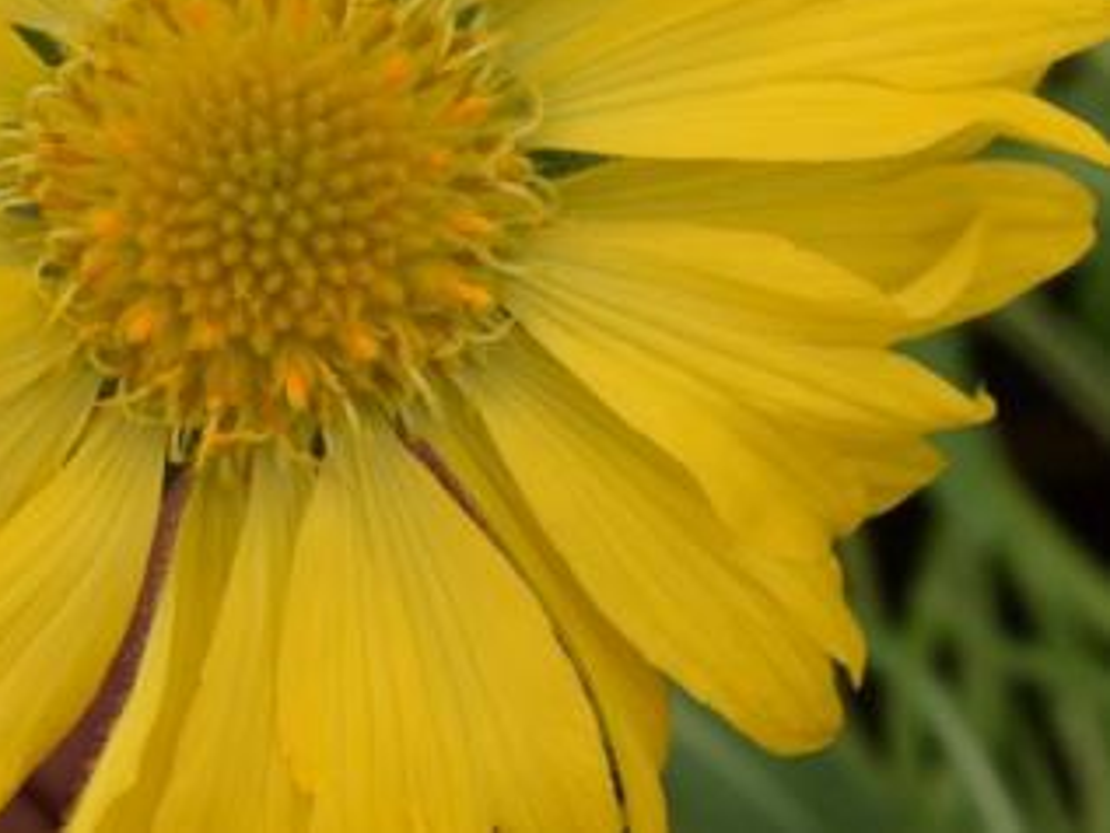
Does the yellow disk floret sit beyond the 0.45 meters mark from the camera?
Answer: no
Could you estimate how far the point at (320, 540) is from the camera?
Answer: That's 0.229 meters.
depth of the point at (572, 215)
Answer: 0.232 meters.
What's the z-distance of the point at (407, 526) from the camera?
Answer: The point at (407, 526) sits about 0.230 meters away.
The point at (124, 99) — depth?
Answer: About 0.235 meters.
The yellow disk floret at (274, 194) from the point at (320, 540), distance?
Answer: Straight line: 0.018 meters.
